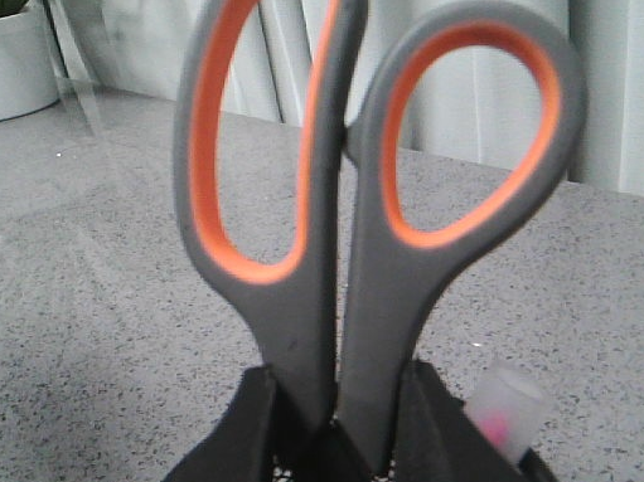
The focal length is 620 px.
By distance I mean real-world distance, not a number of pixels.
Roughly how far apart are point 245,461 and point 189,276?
345mm

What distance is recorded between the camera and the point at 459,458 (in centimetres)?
8.0

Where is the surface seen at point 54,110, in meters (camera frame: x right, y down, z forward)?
(-0.383, -0.188, 0.908)

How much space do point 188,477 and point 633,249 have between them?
0.360 m

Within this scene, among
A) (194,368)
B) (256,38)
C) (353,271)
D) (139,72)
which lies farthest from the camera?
(139,72)

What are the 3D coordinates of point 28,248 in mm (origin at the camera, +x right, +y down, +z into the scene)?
(-230, 6, 495)

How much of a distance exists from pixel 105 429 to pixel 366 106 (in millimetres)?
245

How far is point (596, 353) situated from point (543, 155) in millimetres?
228

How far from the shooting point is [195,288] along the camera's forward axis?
1.316 ft

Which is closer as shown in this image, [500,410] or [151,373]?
[500,410]

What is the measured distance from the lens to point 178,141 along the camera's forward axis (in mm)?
119

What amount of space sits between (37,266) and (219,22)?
40.6 cm

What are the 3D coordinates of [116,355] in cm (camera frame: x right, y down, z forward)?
(-11.4, 6.4, 34.8)

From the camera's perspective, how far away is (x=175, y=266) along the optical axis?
0.432 m

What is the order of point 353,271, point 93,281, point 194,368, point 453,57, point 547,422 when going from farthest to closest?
1. point 453,57
2. point 93,281
3. point 194,368
4. point 547,422
5. point 353,271

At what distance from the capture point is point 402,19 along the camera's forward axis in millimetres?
555

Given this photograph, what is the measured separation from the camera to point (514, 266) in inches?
14.72

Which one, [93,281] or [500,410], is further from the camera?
[93,281]

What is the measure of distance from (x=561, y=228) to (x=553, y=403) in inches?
6.63

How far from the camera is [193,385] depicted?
0.315 m

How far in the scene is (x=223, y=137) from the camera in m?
0.682

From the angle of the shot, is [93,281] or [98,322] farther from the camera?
[93,281]

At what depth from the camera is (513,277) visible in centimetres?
36.3
